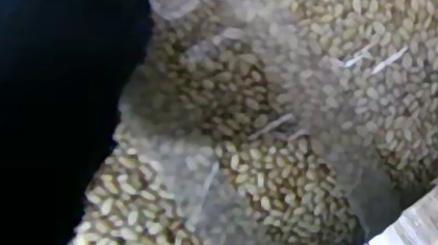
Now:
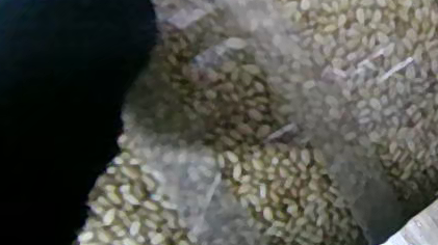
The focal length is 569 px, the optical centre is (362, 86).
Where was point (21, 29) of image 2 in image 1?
on the gripper
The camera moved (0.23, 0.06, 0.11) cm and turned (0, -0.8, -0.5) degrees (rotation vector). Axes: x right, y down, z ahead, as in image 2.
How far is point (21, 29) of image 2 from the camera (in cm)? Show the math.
Same point in image 1: it moves with the camera, so can't triangulate
Depth: about 6.7 cm
